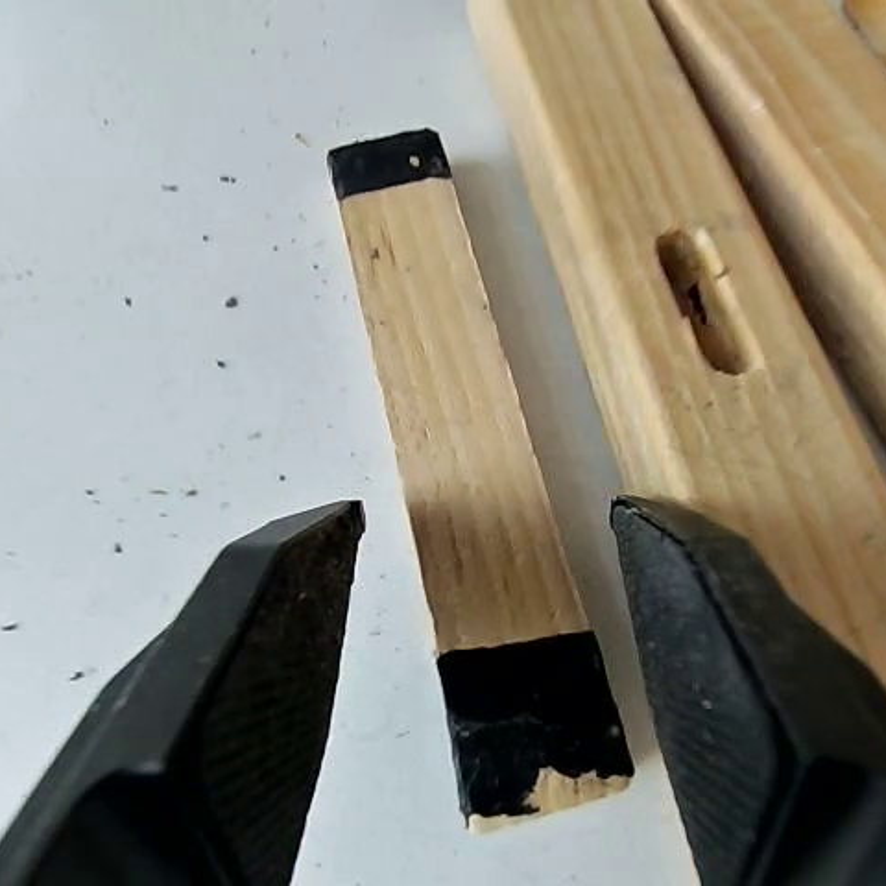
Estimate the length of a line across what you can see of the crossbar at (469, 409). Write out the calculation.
Actual size ≈ 14.5 cm
Edges: (413, 132), (551, 808)
Size in pixels = √((551 - 413)² + (808 - 132)²) = 690 px
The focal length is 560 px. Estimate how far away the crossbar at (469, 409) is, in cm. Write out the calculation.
Depth = focal length · actual size / size in pixels = 560 · 14.5 / 690 = 11.8 cm
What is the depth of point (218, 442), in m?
0.125
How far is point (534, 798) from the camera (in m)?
0.089
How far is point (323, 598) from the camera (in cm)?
8.2
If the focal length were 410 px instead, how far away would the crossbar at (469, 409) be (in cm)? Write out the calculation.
Depth = focal length · actual size / size in pixels = 410 · 14.5 / 690 = 8.6 cm
